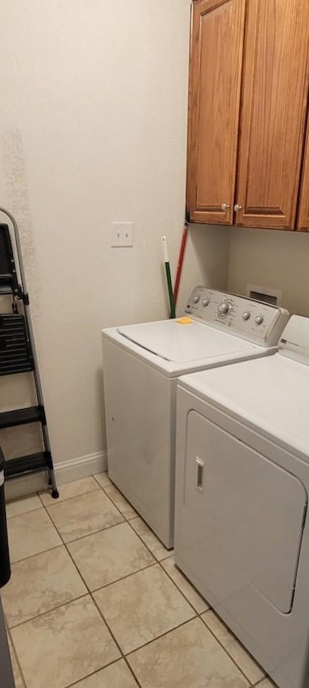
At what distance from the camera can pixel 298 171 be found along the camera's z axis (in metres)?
1.61

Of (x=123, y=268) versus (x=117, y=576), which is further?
(x=123, y=268)

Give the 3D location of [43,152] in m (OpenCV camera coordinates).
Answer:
(-0.46, -0.80, 1.93)

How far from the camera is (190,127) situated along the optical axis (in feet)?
7.11

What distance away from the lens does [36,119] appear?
1881mm

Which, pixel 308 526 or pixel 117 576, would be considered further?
pixel 117 576

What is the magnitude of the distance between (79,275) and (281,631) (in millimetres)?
1621

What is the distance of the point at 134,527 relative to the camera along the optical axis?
6.54ft

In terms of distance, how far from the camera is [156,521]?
1874mm

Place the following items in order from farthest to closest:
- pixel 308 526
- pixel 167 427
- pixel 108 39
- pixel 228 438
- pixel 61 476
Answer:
pixel 61 476 → pixel 108 39 → pixel 167 427 → pixel 228 438 → pixel 308 526

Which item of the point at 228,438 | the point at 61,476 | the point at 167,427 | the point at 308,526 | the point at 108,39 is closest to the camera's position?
the point at 308,526

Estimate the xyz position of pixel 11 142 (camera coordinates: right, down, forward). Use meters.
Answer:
(-0.57, -0.80, 1.86)

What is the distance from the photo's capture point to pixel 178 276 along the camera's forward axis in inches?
93.2

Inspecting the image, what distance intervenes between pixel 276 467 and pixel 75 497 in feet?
4.50

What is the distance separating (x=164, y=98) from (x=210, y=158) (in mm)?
361

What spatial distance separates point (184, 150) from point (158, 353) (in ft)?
3.62

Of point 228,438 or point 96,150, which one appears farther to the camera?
point 96,150

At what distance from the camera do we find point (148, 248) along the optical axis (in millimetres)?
2256

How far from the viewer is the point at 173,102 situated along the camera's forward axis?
215 centimetres

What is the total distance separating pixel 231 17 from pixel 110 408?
174 cm

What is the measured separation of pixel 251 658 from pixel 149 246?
69.7 inches

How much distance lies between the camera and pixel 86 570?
1.75 metres

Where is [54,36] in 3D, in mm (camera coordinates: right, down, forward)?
(-391, -1211, 1846)
